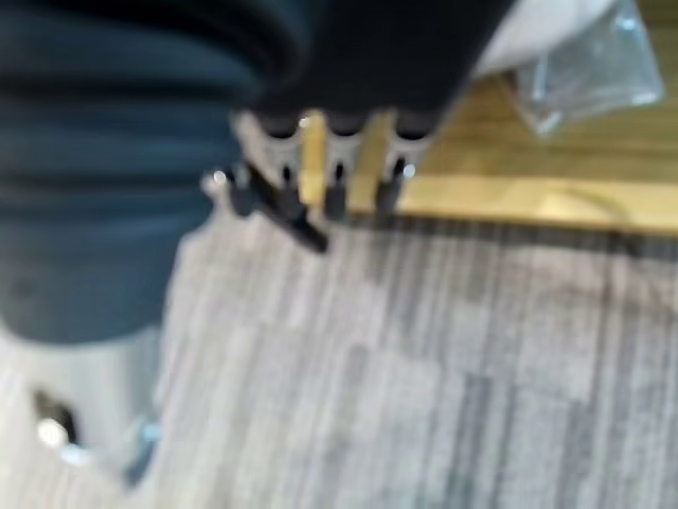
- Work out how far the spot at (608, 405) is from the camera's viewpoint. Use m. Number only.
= 0.281
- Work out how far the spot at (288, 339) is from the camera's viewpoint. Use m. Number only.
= 0.407
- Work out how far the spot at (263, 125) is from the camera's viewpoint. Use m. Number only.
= 0.113
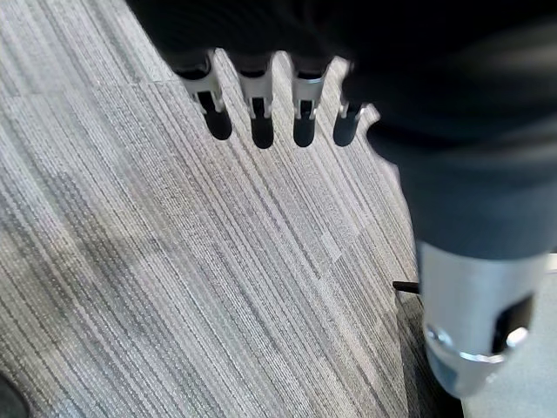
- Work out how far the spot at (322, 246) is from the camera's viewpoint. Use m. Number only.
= 0.582
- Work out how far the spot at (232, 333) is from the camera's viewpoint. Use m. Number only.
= 0.396
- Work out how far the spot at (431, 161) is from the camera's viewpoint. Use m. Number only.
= 0.060
